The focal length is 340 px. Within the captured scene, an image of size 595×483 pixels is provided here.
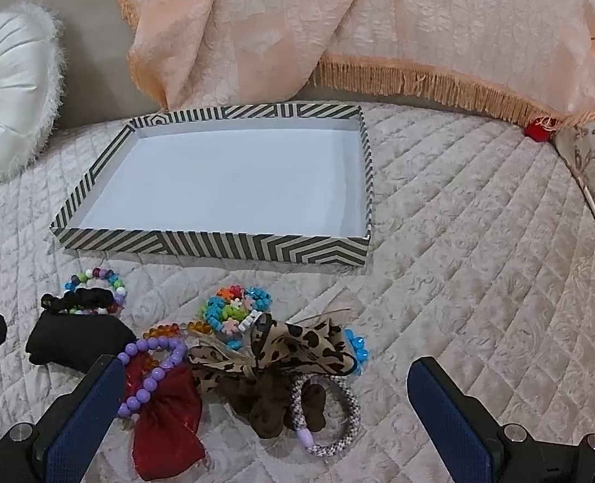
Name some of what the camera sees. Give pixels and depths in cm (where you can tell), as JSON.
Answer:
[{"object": "multicolour bead bracelet", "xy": [96, 278]}, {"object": "leopard bow", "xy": [291, 347], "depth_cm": 16.0}, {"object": "grey braided ring", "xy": [327, 416]}, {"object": "black pouch", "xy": [77, 342], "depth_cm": 21.2}, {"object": "red bow", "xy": [167, 429], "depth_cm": 17.7}, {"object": "striped box", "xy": [203, 241], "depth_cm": 28.3}]

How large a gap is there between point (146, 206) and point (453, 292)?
32.8cm

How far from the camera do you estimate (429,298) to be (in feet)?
0.866

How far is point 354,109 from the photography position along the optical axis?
0.410 m

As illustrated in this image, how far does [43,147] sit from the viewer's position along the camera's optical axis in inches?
19.09

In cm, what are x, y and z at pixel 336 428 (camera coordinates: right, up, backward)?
(2.8, -12.1, -19.6)

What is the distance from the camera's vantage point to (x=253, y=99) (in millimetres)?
492

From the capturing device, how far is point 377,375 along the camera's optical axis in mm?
223

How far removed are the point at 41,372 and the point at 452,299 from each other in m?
0.365

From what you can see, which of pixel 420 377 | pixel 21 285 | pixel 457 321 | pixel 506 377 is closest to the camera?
pixel 420 377

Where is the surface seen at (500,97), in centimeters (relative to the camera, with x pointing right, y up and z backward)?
(33.3, 23.5, -44.2)

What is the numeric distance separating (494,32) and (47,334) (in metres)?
0.661

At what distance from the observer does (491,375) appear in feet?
0.697

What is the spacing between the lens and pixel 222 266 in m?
0.298

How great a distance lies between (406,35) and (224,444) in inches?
20.30

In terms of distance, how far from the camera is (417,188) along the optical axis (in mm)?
353

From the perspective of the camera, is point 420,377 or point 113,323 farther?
point 113,323

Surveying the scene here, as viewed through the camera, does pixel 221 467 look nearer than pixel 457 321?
Yes
